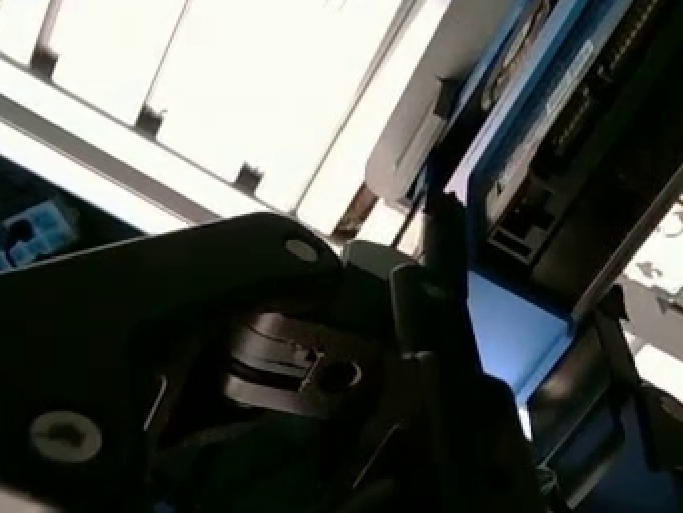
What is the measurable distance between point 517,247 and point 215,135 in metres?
0.190

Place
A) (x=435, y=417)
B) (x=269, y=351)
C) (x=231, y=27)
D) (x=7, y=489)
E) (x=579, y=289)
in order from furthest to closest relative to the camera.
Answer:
(x=231, y=27) > (x=579, y=289) > (x=269, y=351) > (x=435, y=417) > (x=7, y=489)

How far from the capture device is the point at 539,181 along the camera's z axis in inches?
4.80

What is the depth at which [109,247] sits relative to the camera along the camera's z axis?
0.318 feet

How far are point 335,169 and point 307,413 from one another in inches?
7.57

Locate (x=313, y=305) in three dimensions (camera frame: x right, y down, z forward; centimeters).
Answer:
(-0.4, 0.7, 10.8)

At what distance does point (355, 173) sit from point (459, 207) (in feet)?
0.505

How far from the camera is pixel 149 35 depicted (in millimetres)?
284

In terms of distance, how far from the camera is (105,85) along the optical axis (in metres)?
0.295

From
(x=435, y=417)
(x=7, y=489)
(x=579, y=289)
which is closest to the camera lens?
(x=7, y=489)

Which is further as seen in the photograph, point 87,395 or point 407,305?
point 407,305

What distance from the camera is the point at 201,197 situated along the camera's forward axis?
30.8 cm

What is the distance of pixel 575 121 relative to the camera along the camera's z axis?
11.9 centimetres

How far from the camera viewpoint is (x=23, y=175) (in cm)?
125.3

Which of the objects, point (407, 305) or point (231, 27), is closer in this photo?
point (407, 305)

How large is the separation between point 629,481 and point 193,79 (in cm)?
22.6

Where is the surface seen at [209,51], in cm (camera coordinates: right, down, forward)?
(-4.4, -6.9, 28.3)

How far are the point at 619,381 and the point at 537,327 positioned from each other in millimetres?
16

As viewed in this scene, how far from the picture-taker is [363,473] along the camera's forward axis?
0.315ft

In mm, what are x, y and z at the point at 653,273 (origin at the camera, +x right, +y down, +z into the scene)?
(109, 6, 267)

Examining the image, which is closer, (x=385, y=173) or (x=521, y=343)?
(x=521, y=343)

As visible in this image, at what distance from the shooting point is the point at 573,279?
0.126 m
